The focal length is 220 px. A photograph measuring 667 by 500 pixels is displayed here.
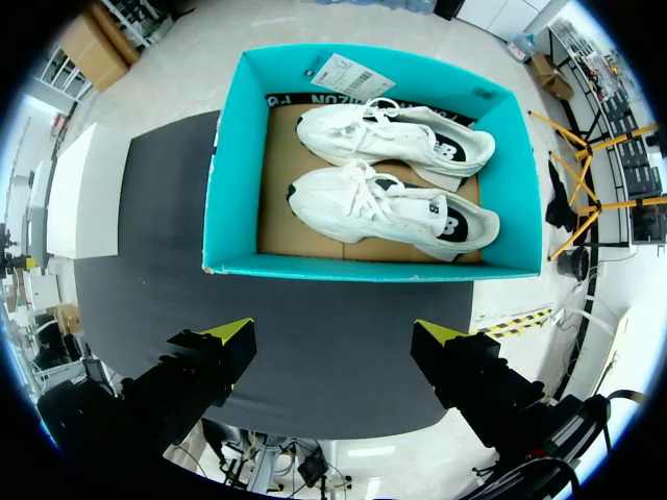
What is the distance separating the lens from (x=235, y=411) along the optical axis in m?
0.349

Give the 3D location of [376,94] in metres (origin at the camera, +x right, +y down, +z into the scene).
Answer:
(0.069, -0.244, 0.292)

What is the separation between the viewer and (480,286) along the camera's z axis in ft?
3.679

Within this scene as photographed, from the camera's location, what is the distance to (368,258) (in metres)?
0.339

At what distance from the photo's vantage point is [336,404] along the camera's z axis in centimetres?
35.0

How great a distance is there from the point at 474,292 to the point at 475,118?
113.9 cm

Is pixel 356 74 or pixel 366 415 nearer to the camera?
pixel 356 74

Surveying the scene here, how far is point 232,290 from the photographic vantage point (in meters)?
0.346

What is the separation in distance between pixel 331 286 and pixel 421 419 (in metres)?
0.383

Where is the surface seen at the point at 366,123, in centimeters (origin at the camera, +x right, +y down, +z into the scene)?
(4.1, -15.4, 24.6)

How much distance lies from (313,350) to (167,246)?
1.126 ft

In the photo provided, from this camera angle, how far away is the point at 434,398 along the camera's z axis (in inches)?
13.86

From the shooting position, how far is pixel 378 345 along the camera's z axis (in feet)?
1.145

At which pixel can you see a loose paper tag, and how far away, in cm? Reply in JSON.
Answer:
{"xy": [353, 73], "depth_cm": 24.5}

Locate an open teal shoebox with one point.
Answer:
[365,269]

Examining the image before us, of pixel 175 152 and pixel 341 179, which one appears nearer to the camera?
pixel 341 179

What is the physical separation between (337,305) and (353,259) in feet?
0.262

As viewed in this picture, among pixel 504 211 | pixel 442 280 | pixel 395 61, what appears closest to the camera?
pixel 442 280

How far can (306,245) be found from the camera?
13.34 inches
